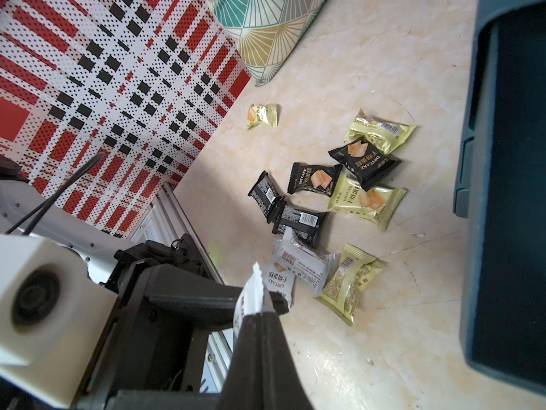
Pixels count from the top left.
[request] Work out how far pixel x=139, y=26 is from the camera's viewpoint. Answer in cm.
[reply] Roughly 45.0 cm.
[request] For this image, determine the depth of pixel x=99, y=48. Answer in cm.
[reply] Looks like 42.6 cm.
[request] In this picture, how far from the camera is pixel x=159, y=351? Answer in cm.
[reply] It's about 13.1 cm away.
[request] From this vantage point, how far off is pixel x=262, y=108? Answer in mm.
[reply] Its depth is about 457 mm.
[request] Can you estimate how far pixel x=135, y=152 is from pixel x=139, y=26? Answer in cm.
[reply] 25.5 cm
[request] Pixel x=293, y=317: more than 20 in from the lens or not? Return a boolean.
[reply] false
